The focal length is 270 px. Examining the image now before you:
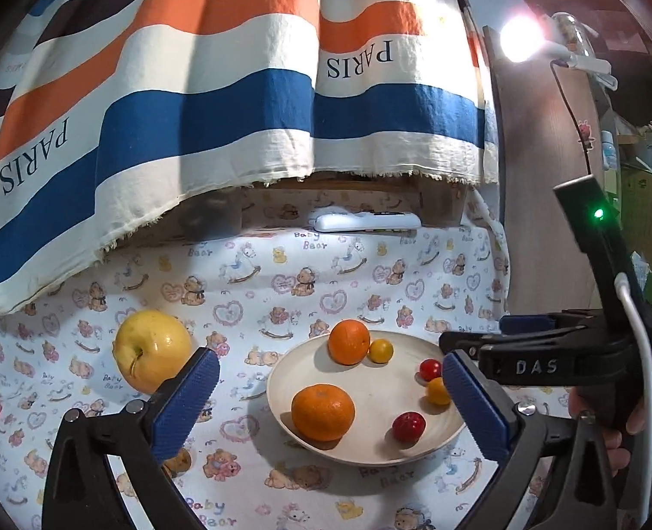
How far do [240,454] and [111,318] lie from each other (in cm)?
22.5

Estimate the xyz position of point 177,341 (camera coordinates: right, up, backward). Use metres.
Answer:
(-0.149, -0.076, -0.227)

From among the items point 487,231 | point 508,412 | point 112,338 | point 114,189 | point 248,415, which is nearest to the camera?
point 508,412

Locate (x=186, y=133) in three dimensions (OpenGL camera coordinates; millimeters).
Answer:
(-133, 127, -205)

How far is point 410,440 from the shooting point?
16.7 centimetres

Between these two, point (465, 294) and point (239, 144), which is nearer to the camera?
point (239, 144)

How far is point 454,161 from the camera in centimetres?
28.2

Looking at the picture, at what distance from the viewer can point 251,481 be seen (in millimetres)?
140

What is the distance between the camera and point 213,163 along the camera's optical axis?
0.234 meters

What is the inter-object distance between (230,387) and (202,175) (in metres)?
0.222

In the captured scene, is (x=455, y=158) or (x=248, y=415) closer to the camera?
(x=248, y=415)

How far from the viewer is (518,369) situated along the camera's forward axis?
10.0 centimetres

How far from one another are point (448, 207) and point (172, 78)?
0.416 meters

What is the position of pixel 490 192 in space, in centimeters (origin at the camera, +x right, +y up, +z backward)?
(31.1, 13.9, -41.8)

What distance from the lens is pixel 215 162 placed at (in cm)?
23.4

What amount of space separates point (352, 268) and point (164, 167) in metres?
0.242

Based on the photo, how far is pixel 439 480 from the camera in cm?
13.3

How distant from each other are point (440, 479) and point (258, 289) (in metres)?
0.267

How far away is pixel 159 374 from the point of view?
200 millimetres

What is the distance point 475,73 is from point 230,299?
0.464 meters

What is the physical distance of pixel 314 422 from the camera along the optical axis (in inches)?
6.62

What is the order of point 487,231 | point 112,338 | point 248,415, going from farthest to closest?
point 487,231
point 112,338
point 248,415

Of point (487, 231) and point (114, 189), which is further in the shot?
point (487, 231)
